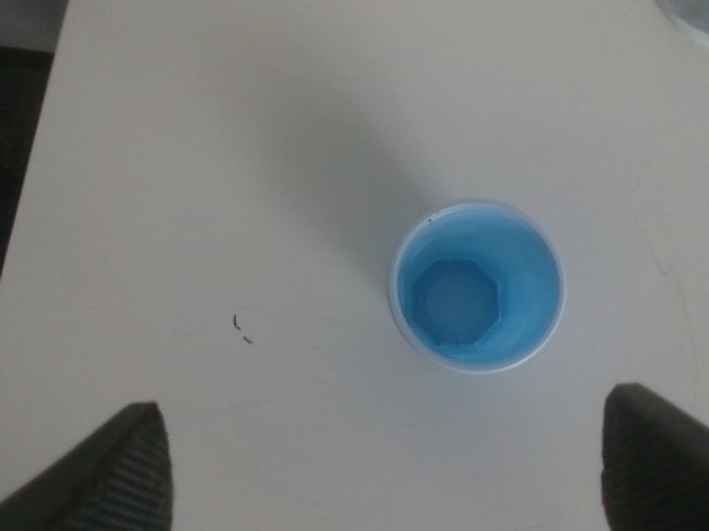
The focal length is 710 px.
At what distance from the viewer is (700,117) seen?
373 millimetres

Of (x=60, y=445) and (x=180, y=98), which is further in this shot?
(x=180, y=98)

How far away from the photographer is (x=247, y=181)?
14.80 inches

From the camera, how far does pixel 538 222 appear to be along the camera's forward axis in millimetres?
366

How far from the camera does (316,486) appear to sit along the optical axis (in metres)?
0.347

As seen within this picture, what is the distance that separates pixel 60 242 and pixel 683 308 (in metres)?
0.319

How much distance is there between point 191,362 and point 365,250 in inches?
4.11

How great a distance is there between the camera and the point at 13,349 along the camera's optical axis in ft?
1.192

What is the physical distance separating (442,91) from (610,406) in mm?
292

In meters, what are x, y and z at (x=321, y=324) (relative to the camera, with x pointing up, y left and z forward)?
(-0.030, 0.017, 0.361)

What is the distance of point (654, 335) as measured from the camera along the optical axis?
35.4cm

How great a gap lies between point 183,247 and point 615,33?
258 millimetres

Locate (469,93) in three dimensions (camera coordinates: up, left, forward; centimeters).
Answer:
(9.3, -6.2, 38.1)

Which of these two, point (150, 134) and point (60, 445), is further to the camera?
point (150, 134)

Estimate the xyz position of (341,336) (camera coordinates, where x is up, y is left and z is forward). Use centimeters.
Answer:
(-3.6, 0.6, 35.9)

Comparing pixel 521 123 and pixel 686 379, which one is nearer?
pixel 686 379

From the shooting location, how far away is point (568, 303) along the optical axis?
1.175 feet

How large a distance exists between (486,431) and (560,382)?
44 mm

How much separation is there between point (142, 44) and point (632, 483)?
36.2 centimetres

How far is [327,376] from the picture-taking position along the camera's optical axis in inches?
14.03

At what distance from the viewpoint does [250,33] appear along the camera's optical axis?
39.2 cm
